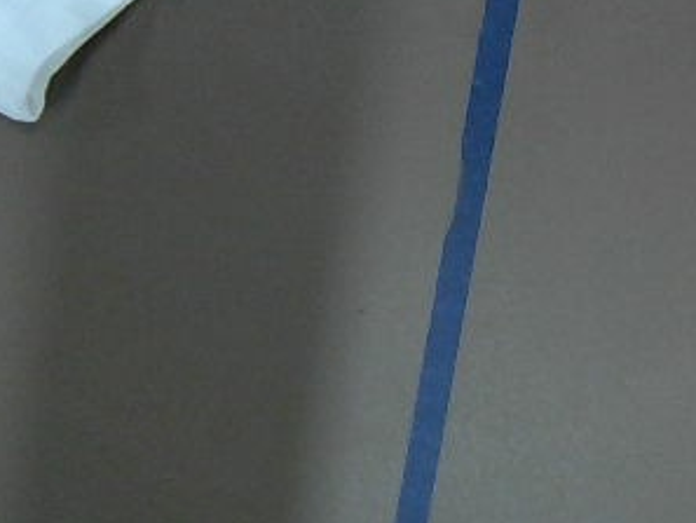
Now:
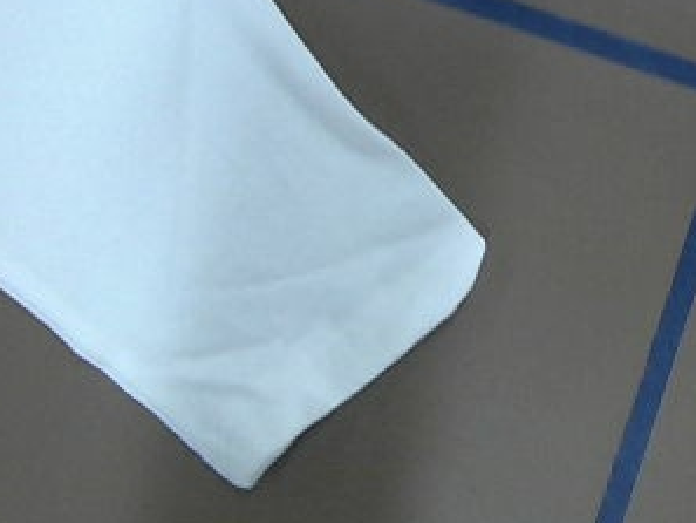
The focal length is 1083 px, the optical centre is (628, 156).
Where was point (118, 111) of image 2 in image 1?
out of view
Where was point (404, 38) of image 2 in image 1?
out of view
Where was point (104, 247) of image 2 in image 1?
out of view
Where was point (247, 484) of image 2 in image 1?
[25, 114]
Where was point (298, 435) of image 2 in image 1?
[80, 46]
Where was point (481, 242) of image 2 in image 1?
out of view
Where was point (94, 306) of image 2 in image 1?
out of view
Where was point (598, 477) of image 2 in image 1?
[461, 60]
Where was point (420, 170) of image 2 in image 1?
out of view
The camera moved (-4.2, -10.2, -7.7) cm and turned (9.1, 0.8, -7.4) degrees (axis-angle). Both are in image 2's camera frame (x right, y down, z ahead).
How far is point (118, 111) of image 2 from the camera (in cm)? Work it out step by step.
Match in image 1: out of view, so can't triangulate
Depth by eye: about 39.5 cm
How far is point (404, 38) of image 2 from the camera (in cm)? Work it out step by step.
Match in image 1: out of view, so can't triangulate
Depth by eye: about 40.5 cm
